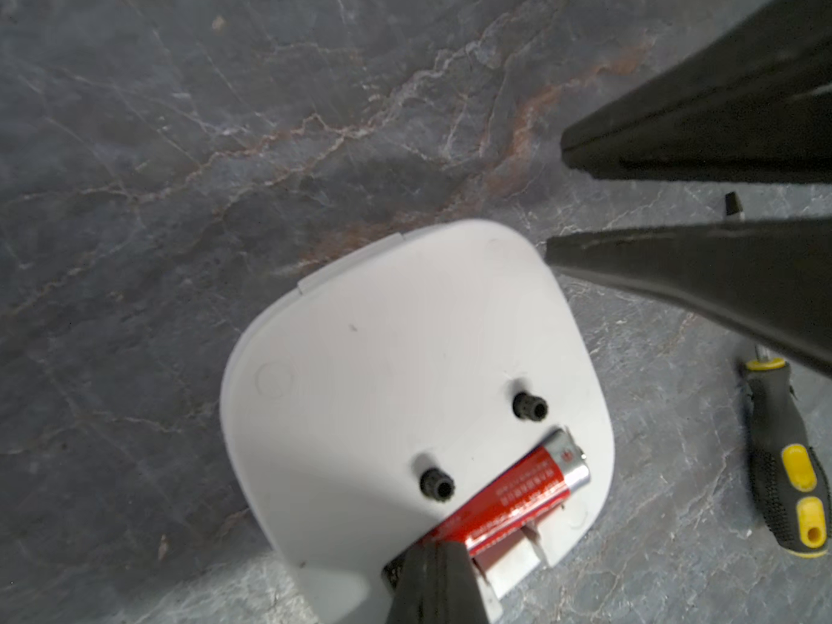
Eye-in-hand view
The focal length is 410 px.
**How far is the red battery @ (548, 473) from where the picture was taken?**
The depth is 0.099 m.

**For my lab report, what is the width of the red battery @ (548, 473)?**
I'd say 0.012 m.

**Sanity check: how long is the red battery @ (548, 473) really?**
Best guess, 0.036 m.

